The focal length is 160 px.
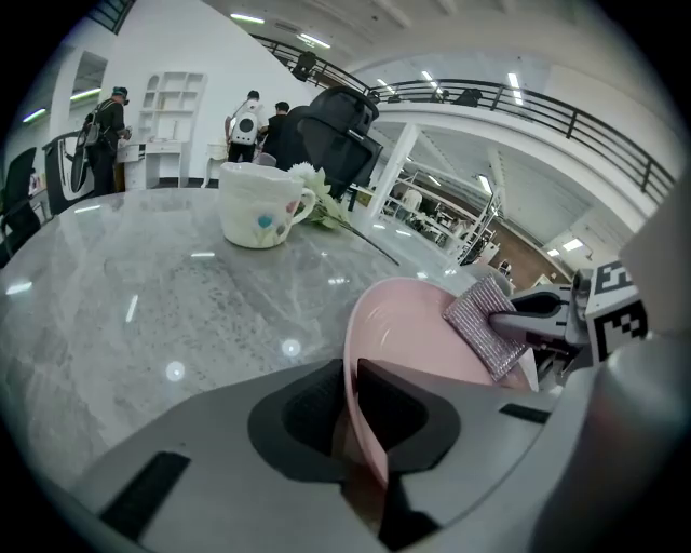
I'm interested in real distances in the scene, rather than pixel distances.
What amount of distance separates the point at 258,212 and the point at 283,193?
3.3 centimetres

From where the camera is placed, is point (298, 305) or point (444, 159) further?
point (444, 159)

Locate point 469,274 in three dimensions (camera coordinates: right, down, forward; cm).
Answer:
(46.4, -2.0, 54.6)

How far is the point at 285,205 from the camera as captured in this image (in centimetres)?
16.6

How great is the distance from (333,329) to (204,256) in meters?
0.16

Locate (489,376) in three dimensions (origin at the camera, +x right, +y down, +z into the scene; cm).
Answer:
(18.2, 12.5, 15.3)

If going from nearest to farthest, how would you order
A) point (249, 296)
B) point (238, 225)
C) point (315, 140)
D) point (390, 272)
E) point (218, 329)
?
point (218, 329), point (249, 296), point (238, 225), point (390, 272), point (315, 140)

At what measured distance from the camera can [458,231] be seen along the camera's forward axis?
95.93 inches

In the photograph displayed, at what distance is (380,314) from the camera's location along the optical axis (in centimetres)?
15.3

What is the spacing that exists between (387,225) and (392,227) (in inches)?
0.97

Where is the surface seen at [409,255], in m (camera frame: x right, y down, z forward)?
(0.152, -0.061, 0.390)

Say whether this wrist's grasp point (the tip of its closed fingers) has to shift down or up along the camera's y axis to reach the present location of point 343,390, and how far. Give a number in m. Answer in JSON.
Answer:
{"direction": "down", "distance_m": 0.018}

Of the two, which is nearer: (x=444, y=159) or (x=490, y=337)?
(x=490, y=337)

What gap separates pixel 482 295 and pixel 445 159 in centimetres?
490.7

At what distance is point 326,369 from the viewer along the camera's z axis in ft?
0.29

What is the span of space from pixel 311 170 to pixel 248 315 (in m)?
0.31

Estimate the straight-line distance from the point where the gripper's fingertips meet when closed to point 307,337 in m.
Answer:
0.04

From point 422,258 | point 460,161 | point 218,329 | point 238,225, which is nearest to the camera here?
point 218,329

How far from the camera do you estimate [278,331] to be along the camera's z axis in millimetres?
120

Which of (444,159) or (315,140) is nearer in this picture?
(315,140)

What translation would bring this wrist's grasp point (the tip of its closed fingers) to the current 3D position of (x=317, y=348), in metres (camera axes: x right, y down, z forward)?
(-0.032, 0.001, 0.012)

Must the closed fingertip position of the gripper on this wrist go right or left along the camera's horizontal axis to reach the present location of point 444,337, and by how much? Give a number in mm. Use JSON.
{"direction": "right", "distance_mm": 109}

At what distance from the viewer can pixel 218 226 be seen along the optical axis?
0.19 m

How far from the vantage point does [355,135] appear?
53.2 cm

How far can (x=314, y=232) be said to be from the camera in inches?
11.06

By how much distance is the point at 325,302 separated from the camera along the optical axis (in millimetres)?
164

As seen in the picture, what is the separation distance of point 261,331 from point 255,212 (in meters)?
0.12
